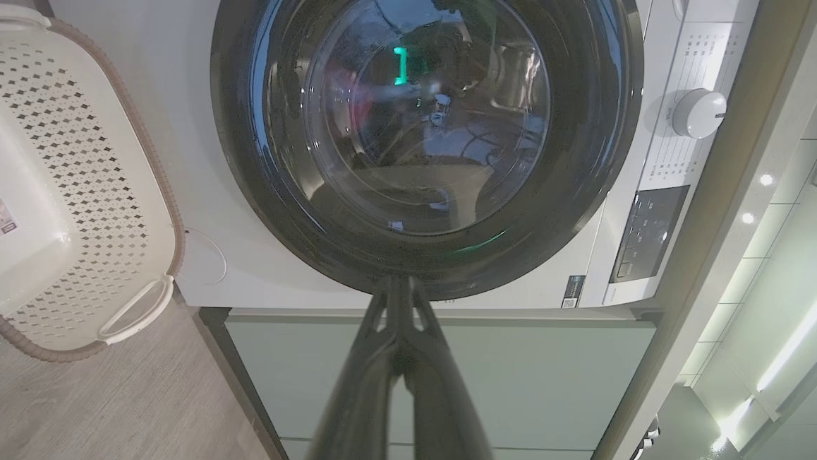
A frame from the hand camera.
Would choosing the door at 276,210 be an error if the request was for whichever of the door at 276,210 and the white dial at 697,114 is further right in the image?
yes

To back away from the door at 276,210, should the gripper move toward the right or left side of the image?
right

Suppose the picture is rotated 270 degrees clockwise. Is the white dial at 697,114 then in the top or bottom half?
top

